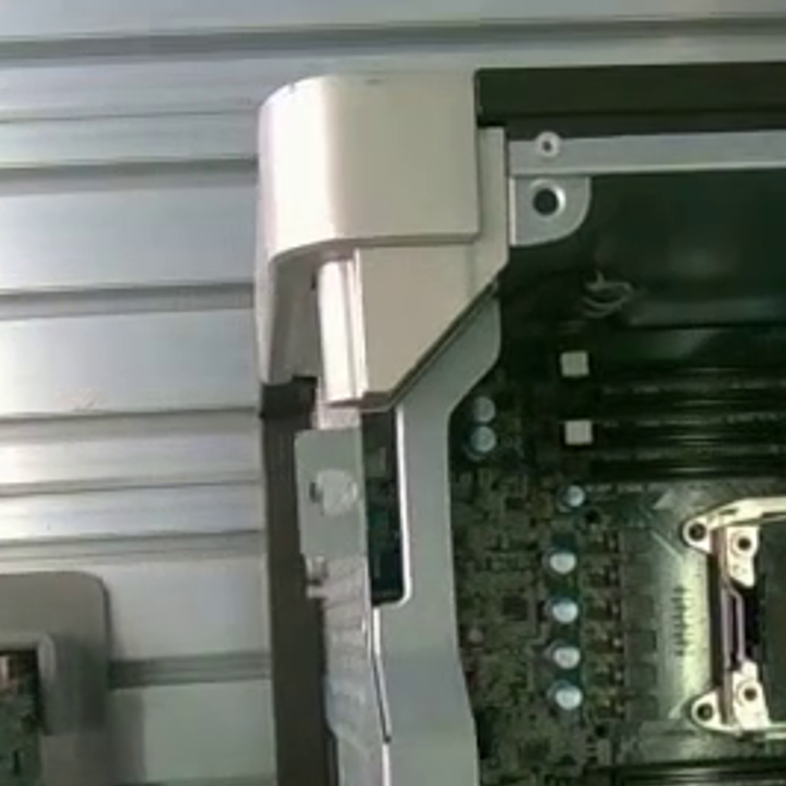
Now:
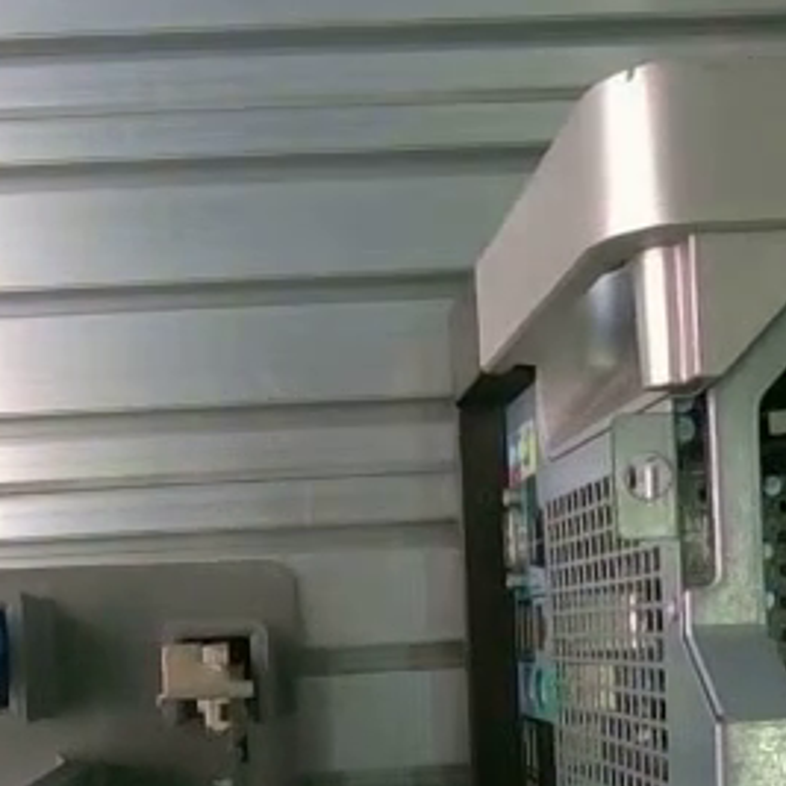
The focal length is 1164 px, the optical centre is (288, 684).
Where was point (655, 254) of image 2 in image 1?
[332, 269]
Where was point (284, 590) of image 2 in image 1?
[92, 602]
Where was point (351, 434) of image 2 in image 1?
[162, 444]
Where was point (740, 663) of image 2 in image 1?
[415, 684]
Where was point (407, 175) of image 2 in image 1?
[217, 184]
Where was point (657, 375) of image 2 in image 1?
[338, 390]
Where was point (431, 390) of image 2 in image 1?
[242, 399]
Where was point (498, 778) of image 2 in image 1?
out of view
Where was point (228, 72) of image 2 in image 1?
[37, 81]
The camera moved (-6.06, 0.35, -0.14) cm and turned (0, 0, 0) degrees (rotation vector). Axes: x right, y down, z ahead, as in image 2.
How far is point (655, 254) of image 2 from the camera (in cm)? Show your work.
Match in image 1: (332, 269)
Lens distortion: small
Corrected for the turn = (332, 269) rotated by (0, 0, 0) degrees = (332, 269)
Shift in x = 332 - 655 = -323 px
Pixels from centre = 332 - 288 = 44 px
Depth = (focal length * move right - pixels from centre * move ahead) / shift = (1164 * (-6.06) - 44 * (-0.14)) / (-323) = (-7053.84 - (-6.16)) / (-323) = -7047.68 / (-323) = 21.8 cm
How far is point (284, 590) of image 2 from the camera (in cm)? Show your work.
Match in image 1: (92, 602)
Lens distortion: small
Corrected for the turn = (92, 602) rotated by (0, 0, 0) degrees = (92, 602)
Shift in x = 92 - 284 = -192 px
Pixels from centre = 92 - 288 = -196 px
Depth = (focal length * move right - pixels from centre * move ahead) / shift = (1164 * (-6.06) - (-196) * (-0.14)) / (-192) = (-7053.84 - 27.44) / (-192) = -7081.28 / (-192) = 36.9 cm
